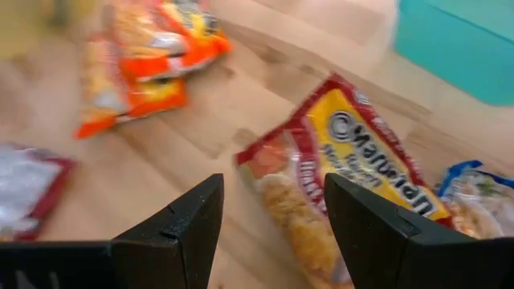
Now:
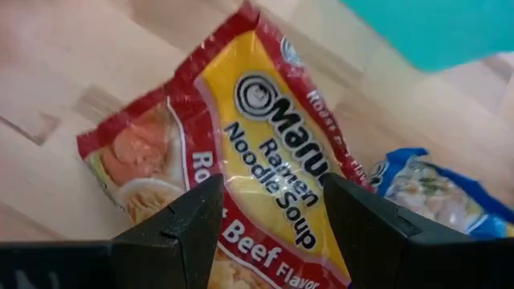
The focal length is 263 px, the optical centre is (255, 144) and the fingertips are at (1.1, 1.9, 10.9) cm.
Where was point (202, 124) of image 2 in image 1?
[307, 145]
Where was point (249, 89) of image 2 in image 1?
[336, 121]
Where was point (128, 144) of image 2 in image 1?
[264, 157]
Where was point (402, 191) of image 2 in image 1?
[458, 192]
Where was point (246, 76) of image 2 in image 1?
[334, 114]
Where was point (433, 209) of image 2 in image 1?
[490, 208]
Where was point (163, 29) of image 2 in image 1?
[283, 92]
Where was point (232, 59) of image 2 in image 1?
[325, 104]
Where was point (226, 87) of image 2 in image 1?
[322, 122]
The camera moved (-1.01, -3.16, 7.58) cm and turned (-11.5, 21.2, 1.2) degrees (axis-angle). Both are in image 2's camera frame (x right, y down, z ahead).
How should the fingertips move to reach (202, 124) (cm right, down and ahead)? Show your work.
Same point in image 1: (307, 145)
Lens distortion: small
With the camera's turn undone = (307, 145) rotated by (11.5, -21.2, -1.2) degrees = (208, 91)
Parallax in y = 91 - 124 = -33 px
Pixels from centre = 91 - 144 = -53 px
Depth = (focal length * move down - pixels from centre * move ahead) / parallax = (263 * (-3.16) - (-53) * 7.58) / (-33) = (-831.08 - (-401.74)) / (-33) = -429.34 / (-33) = 13.0 cm
Right of the camera = (x - centre x) * depth / focal length = (202 - 255) * 13.0 / 263 = -2.6 cm
Down from the camera = (y - centre y) * depth / focal length = (124 - 144) * 13.0 / 263 = -1.0 cm
Offset = (right, down, depth) - fingertips = (-2.6, -1.0, 13.0) - (1.1, 1.9, 10.9) = (-3.7, -2.9, 2.1) cm
Is that point where the fingertips would close? no
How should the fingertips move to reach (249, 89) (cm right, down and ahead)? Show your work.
Same point in image 1: (336, 121)
Lens distortion: small
With the camera's turn undone = (336, 121) rotated by (11.5, -21.2, -1.2) degrees = (236, 67)
Parallax in y = 67 - 89 = -22 px
Pixels from centre = 67 - 144 = -77 px
Depth = (focal length * move down - pixels from centre * move ahead) / parallax = (263 * (-3.16) - (-77) * 7.58) / (-22) = (-831.08 - (-583.66)) / (-22) = -247.42 / (-22) = 11.2 cm
Right of the camera = (x - centre x) * depth / focal length = (249 - 255) * 11.2 / 263 = -0.3 cm
Down from the camera = (y - centre y) * depth / focal length = (89 - 144) * 11.2 / 263 = -2.3 cm
Offset = (right, down, depth) - fingertips = (-0.3, -2.3, 11.2) - (1.1, 1.9, 10.9) = (-1.4, -4.2, 0.3) cm
Is that point where the fingertips would close? no
